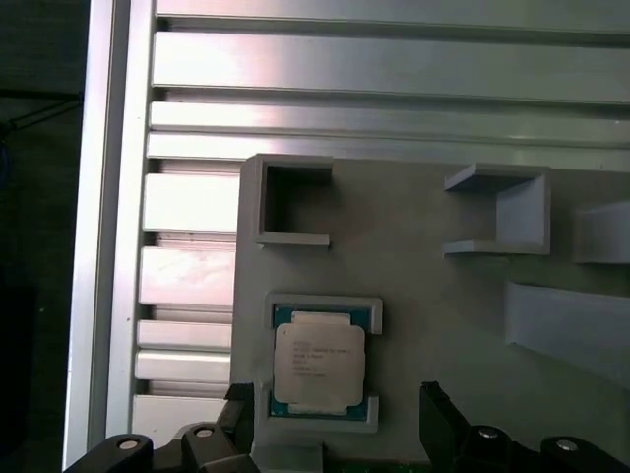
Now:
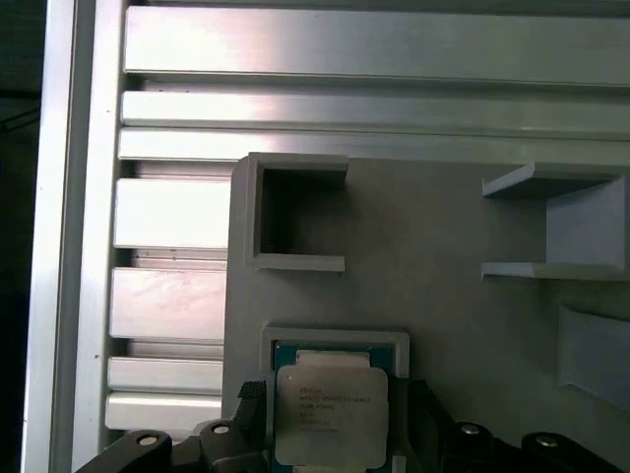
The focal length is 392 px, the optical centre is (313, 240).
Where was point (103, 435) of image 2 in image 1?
[133, 384]
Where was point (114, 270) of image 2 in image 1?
[143, 249]
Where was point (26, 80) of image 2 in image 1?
[34, 80]
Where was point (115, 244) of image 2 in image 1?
[144, 228]
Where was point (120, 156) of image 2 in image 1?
[148, 155]
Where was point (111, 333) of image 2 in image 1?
[140, 300]
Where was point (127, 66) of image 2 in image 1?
[154, 81]
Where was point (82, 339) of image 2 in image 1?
[116, 305]
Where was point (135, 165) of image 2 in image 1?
[160, 162]
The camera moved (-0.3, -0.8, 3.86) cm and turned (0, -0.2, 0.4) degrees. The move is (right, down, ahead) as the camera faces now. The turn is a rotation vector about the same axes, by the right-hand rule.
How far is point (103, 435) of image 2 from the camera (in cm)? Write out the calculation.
In image 1: (133, 384)
Lens distortion: small
With the camera's turn undone = (133, 384) rotated by (0, 0.2, -0.4) degrees = (136, 385)
Disparity in y = 385 − 435 = -50 px
Pixels from centre = 385 − 240 = 145 px
Depth = (focal length × move down − pixels from centre × move ahead) ÷ disparity = (392 × (-0.8) − 145 × 3.86) ÷ (-50) = (-313.6 − 559.7) ÷ (-50) = -873.3 ÷ (-50) = 17.5 cm
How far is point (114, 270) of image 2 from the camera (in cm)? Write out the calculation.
In image 1: (143, 249)
Lens distortion: small
With the camera's turn undone = (143, 249) rotated by (0, 0.2, -0.4) degrees = (145, 250)
Disparity in x = 145 − 114 = 31 px
Pixels from centre = 145 − 313 = -168 px
Depth = (focal length × move right − pixels from centre × move ahead) ÷ disparity = (392 × (-0.3) − (-168) × 3.86) ÷ 31 = (-117.6 − (-648.48)) ÷ 31 = 530.88 ÷ 31 = 17.1 cm
